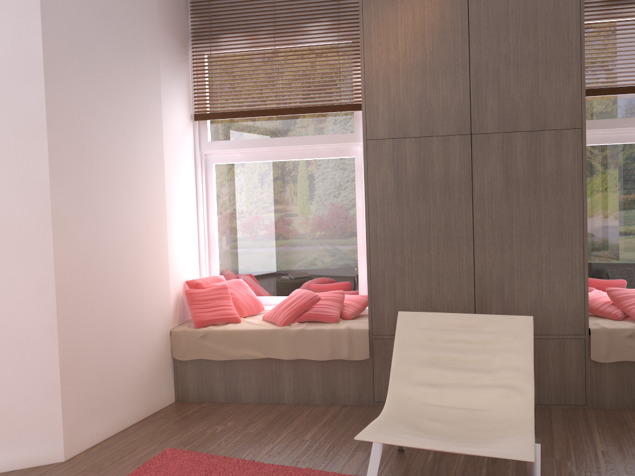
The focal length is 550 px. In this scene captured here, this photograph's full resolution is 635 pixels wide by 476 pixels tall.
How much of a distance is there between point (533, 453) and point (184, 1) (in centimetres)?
399

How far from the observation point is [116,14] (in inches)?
137

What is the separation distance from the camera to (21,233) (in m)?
2.92

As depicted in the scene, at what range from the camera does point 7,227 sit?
9.51ft

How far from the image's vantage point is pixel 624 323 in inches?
140

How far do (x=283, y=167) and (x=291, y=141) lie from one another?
23 cm

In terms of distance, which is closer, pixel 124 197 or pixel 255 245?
pixel 124 197

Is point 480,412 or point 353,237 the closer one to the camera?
point 480,412

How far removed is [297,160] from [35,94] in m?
2.05

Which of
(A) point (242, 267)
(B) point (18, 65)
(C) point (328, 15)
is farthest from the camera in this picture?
(A) point (242, 267)

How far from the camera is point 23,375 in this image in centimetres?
294

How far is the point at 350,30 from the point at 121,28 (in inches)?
66.9

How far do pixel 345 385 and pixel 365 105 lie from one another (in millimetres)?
1908

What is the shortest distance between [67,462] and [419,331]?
2050 mm

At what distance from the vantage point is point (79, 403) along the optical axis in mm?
3129

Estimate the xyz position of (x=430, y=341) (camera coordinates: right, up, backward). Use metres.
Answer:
(0.60, -0.55, -2.91)

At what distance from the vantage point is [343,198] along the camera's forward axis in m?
4.44

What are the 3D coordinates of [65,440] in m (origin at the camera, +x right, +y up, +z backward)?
(-1.39, -1.12, -3.03)

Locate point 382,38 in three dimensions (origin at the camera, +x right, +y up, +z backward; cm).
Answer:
(43, 132, -363)

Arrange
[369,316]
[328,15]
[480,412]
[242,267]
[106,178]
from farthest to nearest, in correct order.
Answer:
[242,267] > [328,15] > [369,316] > [106,178] > [480,412]

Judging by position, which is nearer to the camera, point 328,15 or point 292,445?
point 292,445

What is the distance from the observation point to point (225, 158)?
455 centimetres

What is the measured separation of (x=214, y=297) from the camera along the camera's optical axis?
4.10 metres
